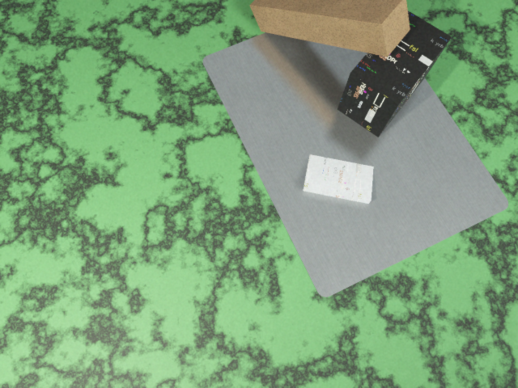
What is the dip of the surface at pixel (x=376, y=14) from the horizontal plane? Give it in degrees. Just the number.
28
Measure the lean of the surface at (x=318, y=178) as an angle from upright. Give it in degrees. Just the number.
76
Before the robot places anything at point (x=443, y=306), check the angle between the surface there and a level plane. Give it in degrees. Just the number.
0
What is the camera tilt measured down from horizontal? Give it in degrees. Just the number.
72
